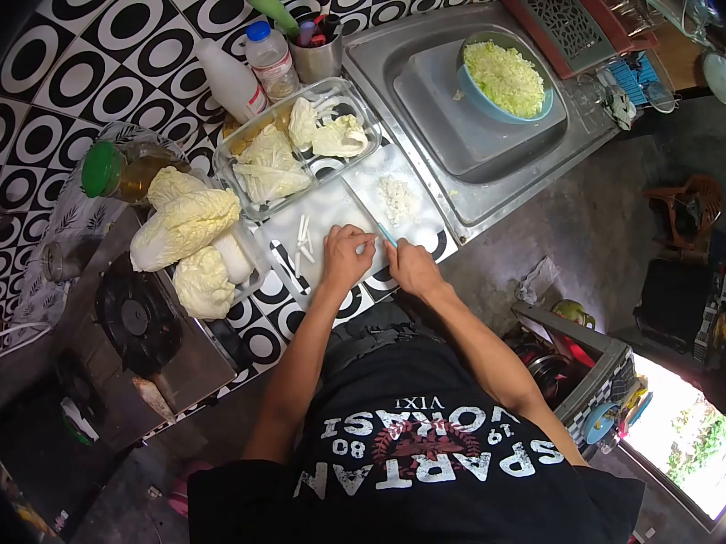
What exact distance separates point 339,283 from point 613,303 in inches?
88.15

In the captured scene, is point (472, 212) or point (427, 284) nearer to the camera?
point (427, 284)

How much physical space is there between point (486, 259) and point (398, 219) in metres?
1.054

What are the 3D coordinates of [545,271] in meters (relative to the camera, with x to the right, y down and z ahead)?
(1.086, -0.002, 1.412)

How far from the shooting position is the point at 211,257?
379 millimetres

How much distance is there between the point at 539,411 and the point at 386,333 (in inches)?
10.61

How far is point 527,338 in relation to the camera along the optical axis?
131.0 centimetres

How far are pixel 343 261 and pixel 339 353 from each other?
0.507 feet

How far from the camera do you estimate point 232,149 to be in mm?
466

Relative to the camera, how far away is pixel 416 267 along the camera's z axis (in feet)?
1.456

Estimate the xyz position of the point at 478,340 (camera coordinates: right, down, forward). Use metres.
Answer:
(0.168, 0.100, 0.376)

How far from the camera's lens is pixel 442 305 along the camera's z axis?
0.414 m

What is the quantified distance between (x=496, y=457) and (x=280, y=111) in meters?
0.608

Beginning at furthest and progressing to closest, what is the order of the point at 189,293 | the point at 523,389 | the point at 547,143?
the point at 547,143 → the point at 189,293 → the point at 523,389

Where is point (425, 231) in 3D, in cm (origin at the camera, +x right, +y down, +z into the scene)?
(12.2, -7.9, 53.1)

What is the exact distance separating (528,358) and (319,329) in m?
1.390

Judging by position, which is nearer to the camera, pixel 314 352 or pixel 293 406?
pixel 293 406

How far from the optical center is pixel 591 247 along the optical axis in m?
1.394

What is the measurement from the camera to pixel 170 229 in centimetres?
32.0

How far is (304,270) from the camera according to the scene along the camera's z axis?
0.527 meters

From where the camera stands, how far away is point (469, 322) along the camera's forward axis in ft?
1.296

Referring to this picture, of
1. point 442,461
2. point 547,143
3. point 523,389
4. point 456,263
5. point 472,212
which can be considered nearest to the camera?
point 442,461

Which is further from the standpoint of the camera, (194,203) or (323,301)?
(323,301)
